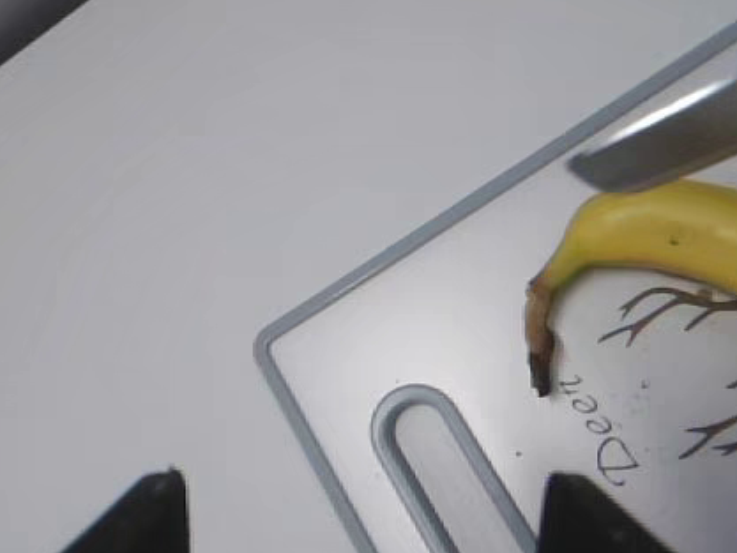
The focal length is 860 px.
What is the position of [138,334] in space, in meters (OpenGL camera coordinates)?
(-0.110, -0.028, -0.413)

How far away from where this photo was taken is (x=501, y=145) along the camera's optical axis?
1.252 feet

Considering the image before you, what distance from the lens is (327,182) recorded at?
0.401m

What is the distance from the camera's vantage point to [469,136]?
1.267ft

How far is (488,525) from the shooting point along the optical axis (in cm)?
35.1

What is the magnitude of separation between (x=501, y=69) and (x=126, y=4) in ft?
0.659

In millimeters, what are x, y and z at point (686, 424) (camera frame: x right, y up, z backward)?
(122, -57, -336)

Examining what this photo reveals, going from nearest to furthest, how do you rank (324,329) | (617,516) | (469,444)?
(617,516)
(469,444)
(324,329)

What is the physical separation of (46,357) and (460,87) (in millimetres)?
238

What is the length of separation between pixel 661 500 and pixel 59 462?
272mm

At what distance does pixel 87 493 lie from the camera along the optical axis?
1.326 ft

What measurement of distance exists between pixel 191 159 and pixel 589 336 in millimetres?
206

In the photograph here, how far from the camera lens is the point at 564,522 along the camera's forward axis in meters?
0.104

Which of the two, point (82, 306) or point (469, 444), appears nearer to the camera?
point (469, 444)

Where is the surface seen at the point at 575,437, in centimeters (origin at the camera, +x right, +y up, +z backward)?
(8.2, -6.4, -34.6)

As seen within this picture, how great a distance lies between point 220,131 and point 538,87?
15.2 cm

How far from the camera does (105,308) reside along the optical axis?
0.421 metres

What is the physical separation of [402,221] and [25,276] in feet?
0.648

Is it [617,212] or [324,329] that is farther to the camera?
[324,329]

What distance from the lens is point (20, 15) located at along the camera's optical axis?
0.477 meters

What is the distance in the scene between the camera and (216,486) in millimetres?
387

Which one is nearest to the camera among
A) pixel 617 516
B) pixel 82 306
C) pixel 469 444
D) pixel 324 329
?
pixel 617 516
